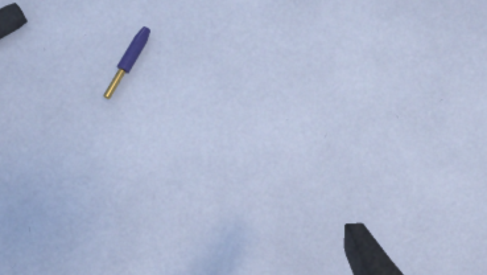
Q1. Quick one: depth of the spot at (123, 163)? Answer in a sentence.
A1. The distance between the camera and the spot at (123, 163) comes out to 8.3 inches.

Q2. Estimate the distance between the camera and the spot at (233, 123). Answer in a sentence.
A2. The spot at (233, 123) has a depth from the camera of 8.4 inches.

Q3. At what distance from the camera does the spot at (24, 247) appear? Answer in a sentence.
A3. The spot at (24, 247) lies at roughly 7.9 inches from the camera.

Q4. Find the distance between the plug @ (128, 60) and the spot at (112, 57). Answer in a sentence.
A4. Measured point to point, the plug @ (128, 60) and the spot at (112, 57) are 0.6 inches apart.

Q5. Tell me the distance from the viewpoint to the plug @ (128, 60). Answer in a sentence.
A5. From the viewpoint of this photo, the plug @ (128, 60) is 8.7 inches away.

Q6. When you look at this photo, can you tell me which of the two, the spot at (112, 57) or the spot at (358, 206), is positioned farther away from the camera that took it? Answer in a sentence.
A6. Of the spot at (112, 57) and the spot at (358, 206), the one farther from the camera is the spot at (112, 57).

